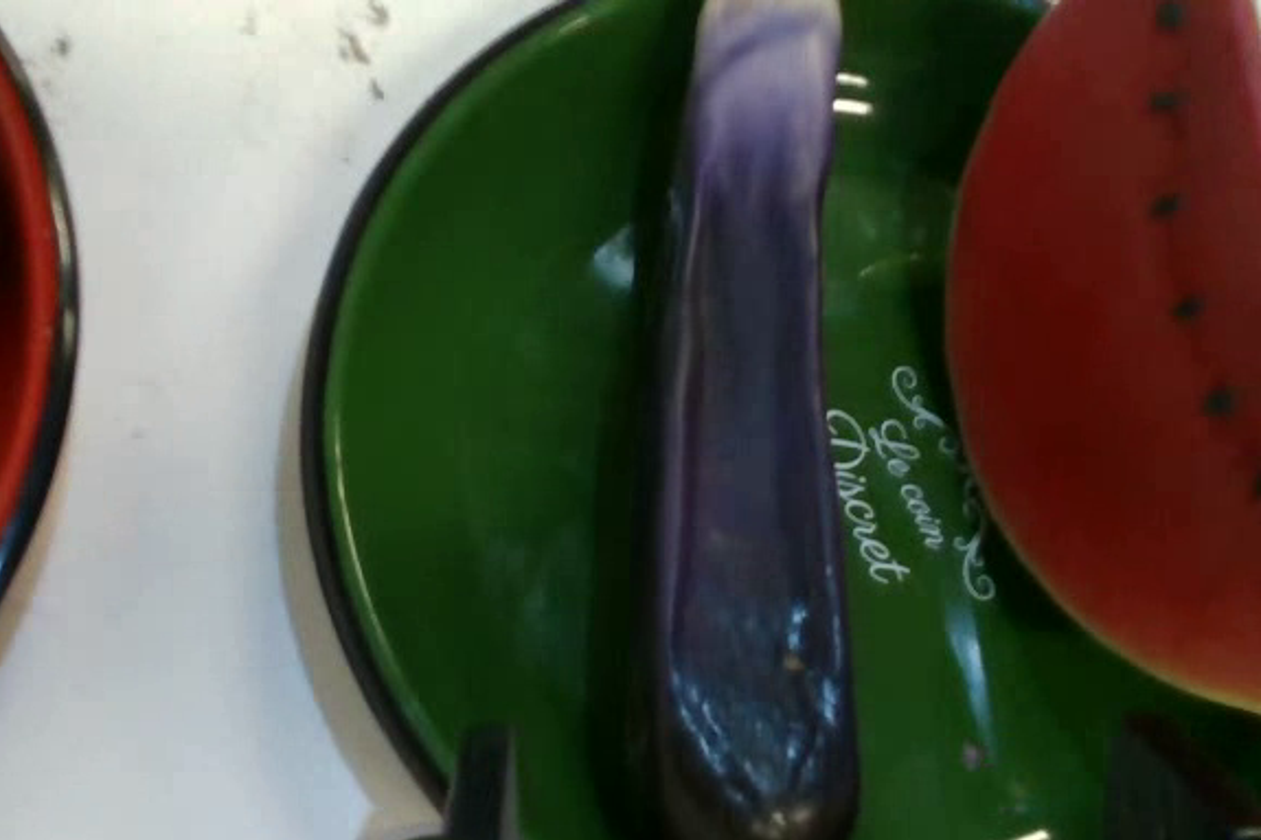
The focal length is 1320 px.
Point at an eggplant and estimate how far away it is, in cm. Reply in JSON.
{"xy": [746, 529], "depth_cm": 23.7}
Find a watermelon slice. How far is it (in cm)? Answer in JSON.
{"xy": [1121, 354], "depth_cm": 24.6}
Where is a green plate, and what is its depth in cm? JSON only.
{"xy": [472, 437], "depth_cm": 26.9}
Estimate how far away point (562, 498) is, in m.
0.27
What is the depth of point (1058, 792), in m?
0.27
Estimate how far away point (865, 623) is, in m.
0.27
